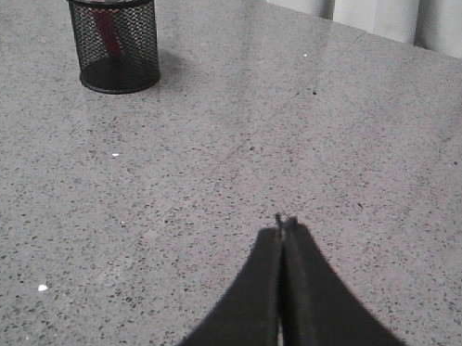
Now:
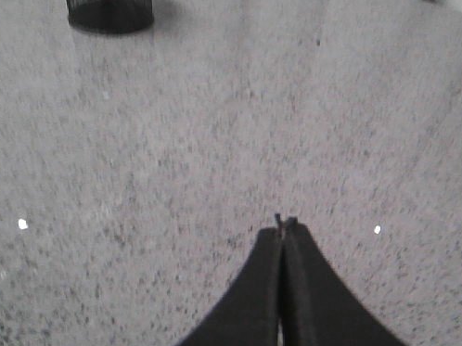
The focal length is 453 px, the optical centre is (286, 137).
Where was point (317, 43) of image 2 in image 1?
[314, 93]
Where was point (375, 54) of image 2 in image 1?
[368, 102]
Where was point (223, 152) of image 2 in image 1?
[225, 209]
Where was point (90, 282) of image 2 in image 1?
[105, 345]
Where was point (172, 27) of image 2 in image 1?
[177, 82]
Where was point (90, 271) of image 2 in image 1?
[105, 334]
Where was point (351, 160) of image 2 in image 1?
[345, 213]
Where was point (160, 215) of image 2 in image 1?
[168, 275]
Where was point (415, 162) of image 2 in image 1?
[406, 213]
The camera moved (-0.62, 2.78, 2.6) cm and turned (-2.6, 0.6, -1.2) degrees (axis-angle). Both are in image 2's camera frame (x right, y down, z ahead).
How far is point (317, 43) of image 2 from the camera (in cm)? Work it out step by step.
Match in image 1: (314, 93)
Lens distortion: small
With the camera's turn undone = (314, 93) rotated by (2.6, -0.6, 1.2) degrees = (311, 73)
Disparity in y = 73 - 43 = 30 px
Pixels from centre = 73 - 137 = -64 px
Depth = (focal length * move down - pixels from centre * move ahead) / disparity = (453 * 2.78 - (-64) * 2.6) / 30 = (1259.34 - (-166.4)) / 30 = 1425.74 / 30 = 47.5 cm
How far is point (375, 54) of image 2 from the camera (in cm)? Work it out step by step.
Match in image 1: (368, 102)
Lens distortion: small
With the camera's turn undone = (368, 102) rotated by (2.6, -0.6, 1.2) degrees = (364, 83)
Disparity in y = 83 - 54 = 29 px
Pixels from centre = 83 - 137 = -54 px
Depth = (focal length * move down - pixels from centre * move ahead) / disparity = (453 * 2.78 - (-54) * 2.6) / 29 = (1259.34 - (-140.4)) / 29 = 1399.74 / 29 = 48.3 cm
